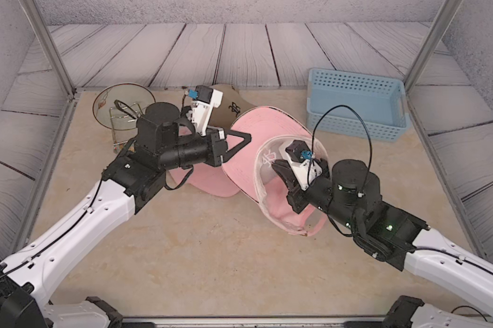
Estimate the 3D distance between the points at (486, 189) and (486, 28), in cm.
41.2
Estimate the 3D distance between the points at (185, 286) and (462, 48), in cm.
97.0
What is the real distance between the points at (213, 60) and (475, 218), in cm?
87.0
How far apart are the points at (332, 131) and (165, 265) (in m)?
0.614
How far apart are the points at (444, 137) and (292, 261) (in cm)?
61.8
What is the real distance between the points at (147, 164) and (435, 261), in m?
0.449
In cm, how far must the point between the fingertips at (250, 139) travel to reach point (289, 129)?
7.8
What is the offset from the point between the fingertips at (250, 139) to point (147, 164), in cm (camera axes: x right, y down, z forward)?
-18.1, 3.3, -10.5
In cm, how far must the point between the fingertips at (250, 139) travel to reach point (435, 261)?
35.0
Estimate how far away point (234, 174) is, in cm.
68.9
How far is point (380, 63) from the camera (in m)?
1.195
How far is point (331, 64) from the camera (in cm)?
120.3
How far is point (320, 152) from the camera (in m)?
0.731
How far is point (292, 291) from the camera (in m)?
0.816
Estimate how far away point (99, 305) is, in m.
0.668
